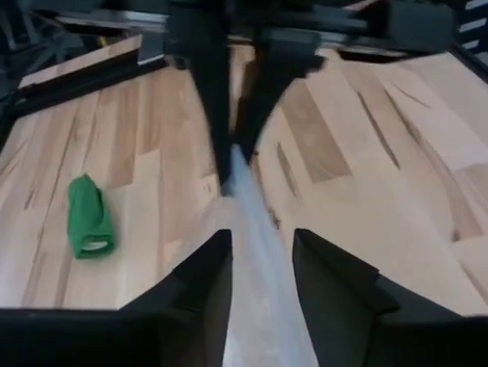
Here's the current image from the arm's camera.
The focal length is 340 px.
For my lab report, what is the width of the green cloth? No need to be exact. Write numbers in words.
five centimetres
The green cloth — depth? No need to be exact. Write numbers in words.
thirty-nine centimetres
